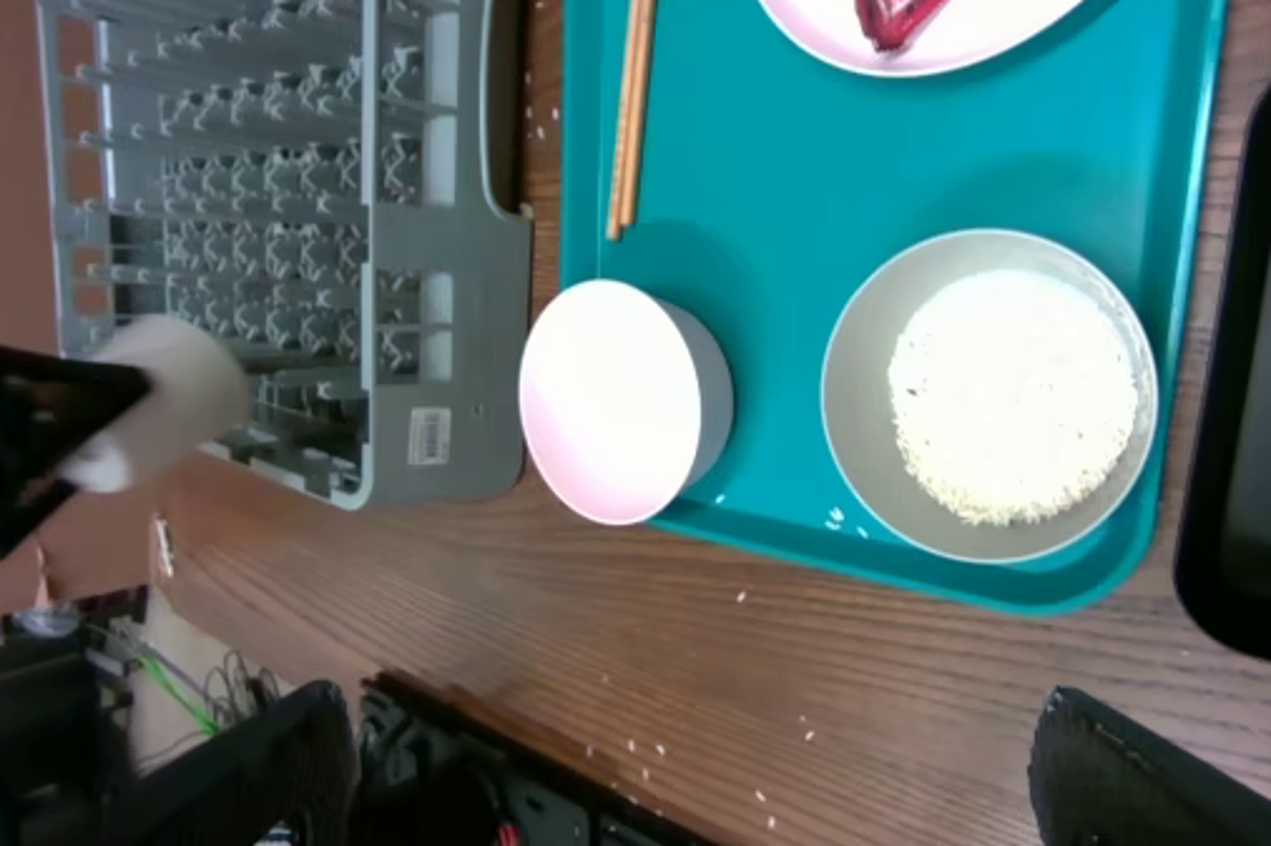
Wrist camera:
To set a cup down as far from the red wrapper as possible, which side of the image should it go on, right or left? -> Left.
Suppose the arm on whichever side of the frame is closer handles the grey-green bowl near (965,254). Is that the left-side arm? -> No.
